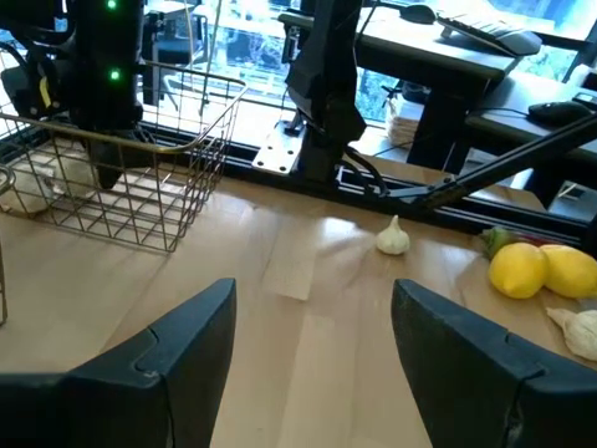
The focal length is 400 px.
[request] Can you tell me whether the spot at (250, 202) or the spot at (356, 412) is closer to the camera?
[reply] The spot at (356, 412)
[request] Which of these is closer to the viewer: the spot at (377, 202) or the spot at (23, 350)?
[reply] The spot at (23, 350)
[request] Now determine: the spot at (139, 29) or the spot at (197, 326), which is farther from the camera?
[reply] The spot at (139, 29)
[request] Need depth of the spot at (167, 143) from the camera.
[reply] 52.5 centimeters
